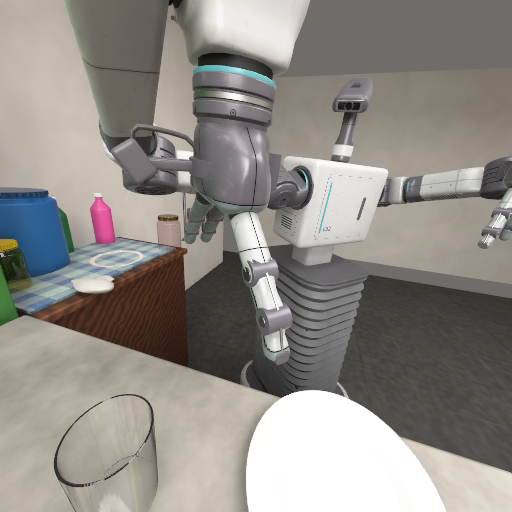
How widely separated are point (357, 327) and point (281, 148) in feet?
9.910

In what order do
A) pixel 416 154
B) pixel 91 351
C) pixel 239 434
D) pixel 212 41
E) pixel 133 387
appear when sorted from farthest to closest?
pixel 416 154
pixel 91 351
pixel 133 387
pixel 239 434
pixel 212 41

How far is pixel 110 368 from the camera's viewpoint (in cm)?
40.4

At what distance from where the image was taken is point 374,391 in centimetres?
141.0

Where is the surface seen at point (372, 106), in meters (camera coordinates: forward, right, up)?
(3.140, 1.696, 2.176)

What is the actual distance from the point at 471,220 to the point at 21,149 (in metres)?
4.823

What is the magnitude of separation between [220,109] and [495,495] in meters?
0.529

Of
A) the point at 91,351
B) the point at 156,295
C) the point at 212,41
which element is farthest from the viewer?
the point at 156,295

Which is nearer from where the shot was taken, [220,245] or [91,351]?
[91,351]

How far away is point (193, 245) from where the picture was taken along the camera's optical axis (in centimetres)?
246.3

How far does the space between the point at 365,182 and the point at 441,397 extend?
5.224 ft

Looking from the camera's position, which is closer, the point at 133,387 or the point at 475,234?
the point at 133,387

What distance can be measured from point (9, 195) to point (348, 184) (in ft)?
3.439

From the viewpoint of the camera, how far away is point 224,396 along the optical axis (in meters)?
0.369

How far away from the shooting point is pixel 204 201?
0.677 ft

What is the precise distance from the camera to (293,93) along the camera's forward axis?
336.5 centimetres

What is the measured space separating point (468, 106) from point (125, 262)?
14.359 feet

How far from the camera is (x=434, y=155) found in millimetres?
3112

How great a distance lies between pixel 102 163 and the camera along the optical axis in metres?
1.312

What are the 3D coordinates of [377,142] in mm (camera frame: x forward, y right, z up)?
(3254, 1833, 1712)

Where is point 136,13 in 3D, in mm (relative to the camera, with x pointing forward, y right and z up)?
(125, -69, 140)

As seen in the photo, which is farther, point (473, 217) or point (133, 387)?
point (473, 217)

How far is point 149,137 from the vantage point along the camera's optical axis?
0.268m
